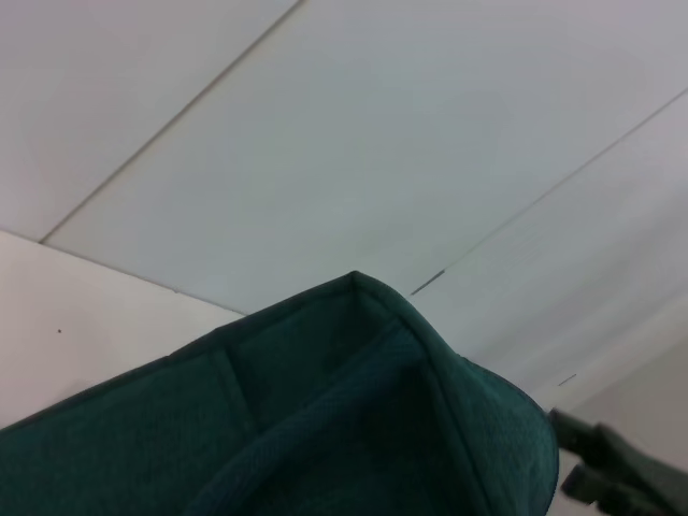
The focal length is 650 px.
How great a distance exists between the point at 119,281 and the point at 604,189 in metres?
0.496

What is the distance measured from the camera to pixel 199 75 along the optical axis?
1.194 ft

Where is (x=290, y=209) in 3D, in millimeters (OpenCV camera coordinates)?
(-35, -39, 490)

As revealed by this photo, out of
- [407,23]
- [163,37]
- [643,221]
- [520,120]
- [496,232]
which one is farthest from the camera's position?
[643,221]

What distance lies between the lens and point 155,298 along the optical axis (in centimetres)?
48.3

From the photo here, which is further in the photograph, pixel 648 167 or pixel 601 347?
pixel 601 347

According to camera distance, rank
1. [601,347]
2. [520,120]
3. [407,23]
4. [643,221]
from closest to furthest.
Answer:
[407,23]
[520,120]
[643,221]
[601,347]

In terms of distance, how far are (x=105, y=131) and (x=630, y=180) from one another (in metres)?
0.549

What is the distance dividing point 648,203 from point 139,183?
606 mm

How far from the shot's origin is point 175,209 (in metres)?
0.438

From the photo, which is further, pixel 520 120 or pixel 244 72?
pixel 520 120

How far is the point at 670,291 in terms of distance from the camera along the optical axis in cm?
111.0

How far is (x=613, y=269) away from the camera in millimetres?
895

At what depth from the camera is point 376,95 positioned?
434 mm

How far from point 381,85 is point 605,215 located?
42.0 centimetres

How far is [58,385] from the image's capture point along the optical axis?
354 mm

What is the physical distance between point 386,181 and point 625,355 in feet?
3.327

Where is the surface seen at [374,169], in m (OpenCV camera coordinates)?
(0.028, -0.069, 0.495)

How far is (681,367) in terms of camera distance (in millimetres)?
1488

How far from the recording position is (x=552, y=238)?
728mm

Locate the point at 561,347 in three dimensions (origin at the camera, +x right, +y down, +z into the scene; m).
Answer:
(0.370, 0.144, 1.088)

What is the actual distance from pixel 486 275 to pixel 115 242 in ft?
1.420
